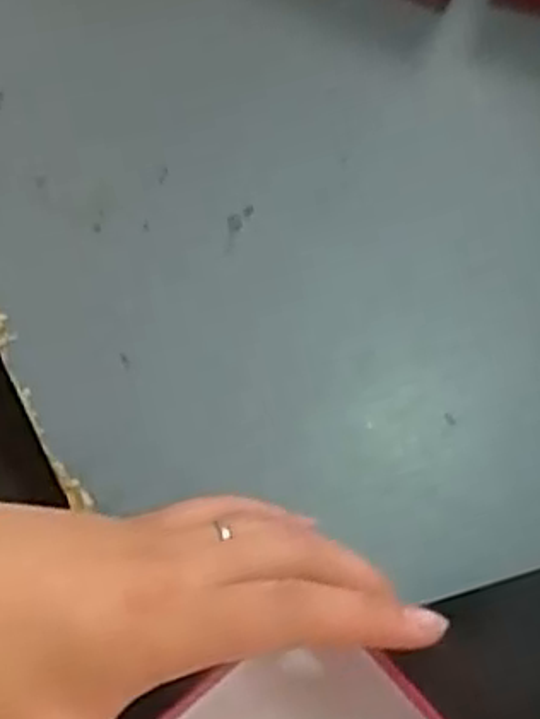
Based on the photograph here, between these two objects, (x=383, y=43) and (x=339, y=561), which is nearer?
(x=339, y=561)

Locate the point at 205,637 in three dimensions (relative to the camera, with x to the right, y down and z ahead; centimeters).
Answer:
(-1.7, 7.5, 28.2)

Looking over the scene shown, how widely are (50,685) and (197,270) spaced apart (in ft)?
0.813

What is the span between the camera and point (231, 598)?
0.285 m

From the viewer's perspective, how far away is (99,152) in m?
0.462

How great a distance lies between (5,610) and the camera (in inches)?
10.92

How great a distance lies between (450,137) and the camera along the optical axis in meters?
0.469

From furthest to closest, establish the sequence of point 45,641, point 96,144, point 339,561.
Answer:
1. point 96,144
2. point 339,561
3. point 45,641

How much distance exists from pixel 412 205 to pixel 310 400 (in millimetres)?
105

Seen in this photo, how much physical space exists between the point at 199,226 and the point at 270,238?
3.2 centimetres

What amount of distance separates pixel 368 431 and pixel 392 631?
0.791 ft

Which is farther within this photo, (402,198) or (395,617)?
(402,198)

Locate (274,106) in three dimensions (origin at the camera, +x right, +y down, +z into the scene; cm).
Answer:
(0.2, -10.4, 46.6)

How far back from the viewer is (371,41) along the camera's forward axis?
1.552 feet

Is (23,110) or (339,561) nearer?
(339,561)

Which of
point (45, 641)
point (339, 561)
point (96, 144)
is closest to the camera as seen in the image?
point (45, 641)

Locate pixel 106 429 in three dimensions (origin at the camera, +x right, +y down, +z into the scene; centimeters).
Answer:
(-7.9, 3.5, 52.6)

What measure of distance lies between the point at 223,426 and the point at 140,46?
0.566 ft

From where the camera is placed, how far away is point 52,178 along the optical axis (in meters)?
0.460

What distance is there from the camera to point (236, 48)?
0.469m

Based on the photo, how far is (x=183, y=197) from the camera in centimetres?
46.5

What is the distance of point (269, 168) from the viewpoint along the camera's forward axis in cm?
46.7
